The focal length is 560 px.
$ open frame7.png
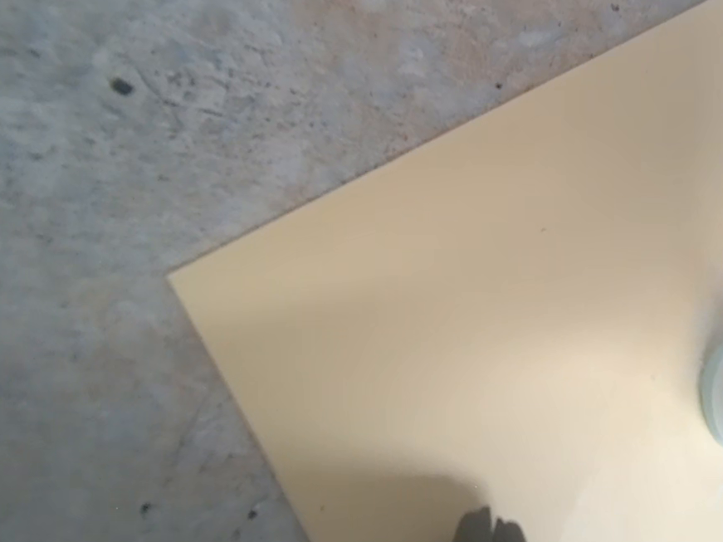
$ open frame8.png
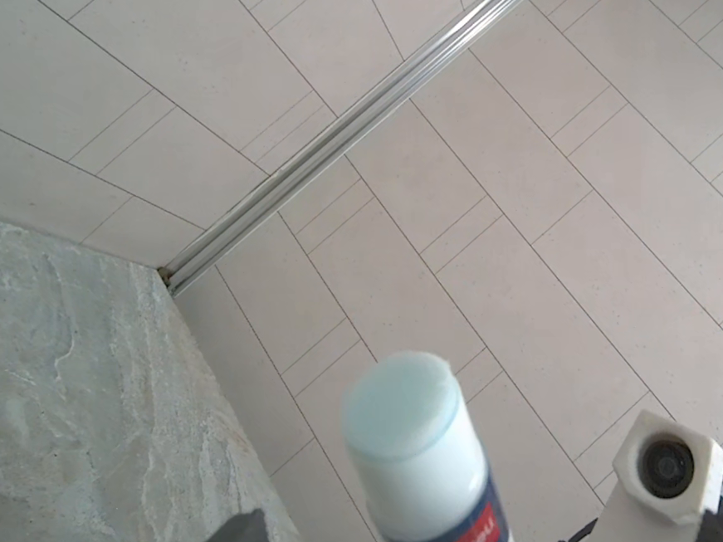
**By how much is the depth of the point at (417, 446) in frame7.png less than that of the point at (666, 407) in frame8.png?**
55.4 centimetres

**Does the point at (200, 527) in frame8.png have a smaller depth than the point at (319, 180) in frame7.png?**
nope

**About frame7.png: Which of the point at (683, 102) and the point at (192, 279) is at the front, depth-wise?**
the point at (192, 279)

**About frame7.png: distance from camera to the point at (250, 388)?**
9.0 centimetres

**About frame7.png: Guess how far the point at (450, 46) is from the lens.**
10.1 centimetres

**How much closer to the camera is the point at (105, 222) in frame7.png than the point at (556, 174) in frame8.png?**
67.2 centimetres

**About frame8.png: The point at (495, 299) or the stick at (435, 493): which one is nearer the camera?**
the stick at (435, 493)

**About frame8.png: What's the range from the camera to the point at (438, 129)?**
83.5 centimetres

